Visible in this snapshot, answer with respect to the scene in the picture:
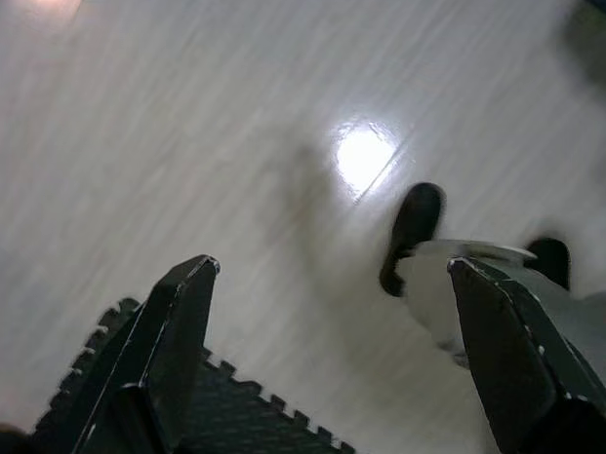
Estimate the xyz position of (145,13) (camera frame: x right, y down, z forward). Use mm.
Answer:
(-241, -329, 610)

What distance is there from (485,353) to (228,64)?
605 millimetres

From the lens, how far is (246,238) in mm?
628

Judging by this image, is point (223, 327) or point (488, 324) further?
point (223, 327)

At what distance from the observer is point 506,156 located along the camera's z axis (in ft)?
1.882

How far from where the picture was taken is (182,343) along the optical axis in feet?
0.272

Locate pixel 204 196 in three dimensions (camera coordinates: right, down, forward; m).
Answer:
(-0.154, -0.048, 0.625)

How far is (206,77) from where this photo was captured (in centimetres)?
61.0

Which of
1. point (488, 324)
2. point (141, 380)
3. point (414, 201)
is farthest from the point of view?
point (414, 201)

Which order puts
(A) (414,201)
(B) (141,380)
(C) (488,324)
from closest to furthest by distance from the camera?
1. (B) (141,380)
2. (C) (488,324)
3. (A) (414,201)

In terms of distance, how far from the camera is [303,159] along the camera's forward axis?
60.0cm

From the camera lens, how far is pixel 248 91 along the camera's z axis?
1.992 feet

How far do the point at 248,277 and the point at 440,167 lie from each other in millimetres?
341

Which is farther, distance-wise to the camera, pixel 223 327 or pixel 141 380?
pixel 223 327

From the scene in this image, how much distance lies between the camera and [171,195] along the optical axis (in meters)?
0.629

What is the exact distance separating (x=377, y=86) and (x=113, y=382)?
1.927 feet

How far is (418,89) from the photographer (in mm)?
578

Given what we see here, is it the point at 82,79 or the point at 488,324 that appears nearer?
the point at 488,324

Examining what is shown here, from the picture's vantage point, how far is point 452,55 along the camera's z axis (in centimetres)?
56.7

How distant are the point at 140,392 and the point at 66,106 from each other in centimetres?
69.9

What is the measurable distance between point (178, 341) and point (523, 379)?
0.222ft

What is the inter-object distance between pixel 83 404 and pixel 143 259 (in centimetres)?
61.9

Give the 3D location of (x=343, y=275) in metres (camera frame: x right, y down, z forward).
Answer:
(0.063, 0.076, 0.624)
